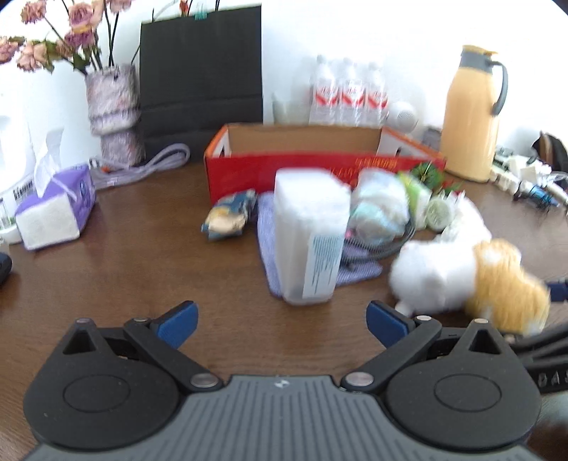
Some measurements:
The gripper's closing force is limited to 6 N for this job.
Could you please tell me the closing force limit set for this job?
The closing force limit for this job is 6 N.
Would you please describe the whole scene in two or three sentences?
A brown table holds an upright white container, a red box and an assortment of bags and packets. Bottles, a yellow jug and a vase of flowers stand towards the back, against a pale wall. Two dark gripper fingers with blue tips reach in from the bottom of the view.
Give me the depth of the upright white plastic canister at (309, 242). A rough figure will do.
163 millimetres
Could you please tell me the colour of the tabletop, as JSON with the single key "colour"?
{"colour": "brown"}
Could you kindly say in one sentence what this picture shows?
The picture shows a robot gripper's view of a cluttered brown table with household items and packaging on it.
